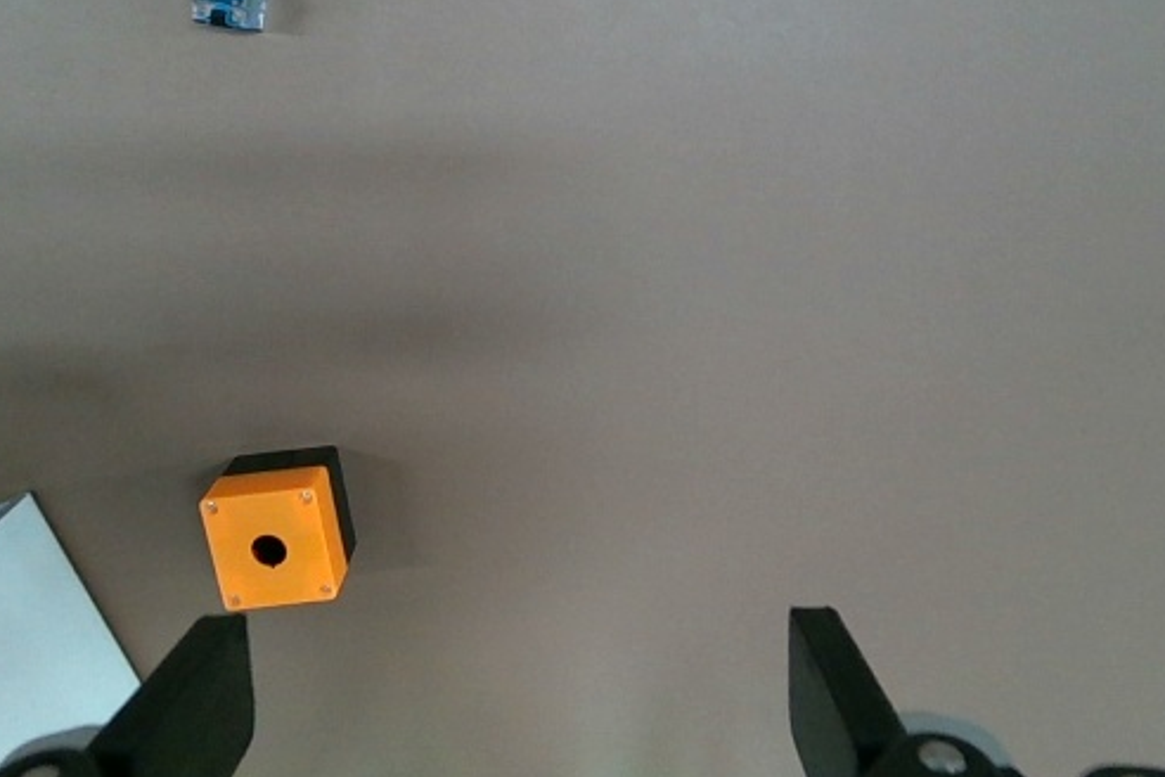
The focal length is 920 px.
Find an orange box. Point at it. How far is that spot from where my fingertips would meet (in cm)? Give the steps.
Where the fingertips would meet: at (520, 626), depth ~ 16.4 cm
Orange box: at (278, 519), depth ~ 56.3 cm
Forward = object depth - fingertip depth = 56.3 - 16.4 = 39.9 cm
Right of the fingertips ~ -17.6 cm
Down from the fingertips ~ 8.0 cm
Straight-line distance = sqrt(forward**2 + right**2 + down**2) = sqrt(39.9**2 + (-17.6)**2 + 8.0**2) = 44.3 cm
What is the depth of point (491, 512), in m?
0.635
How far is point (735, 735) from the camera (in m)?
0.687
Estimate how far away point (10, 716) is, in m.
0.525
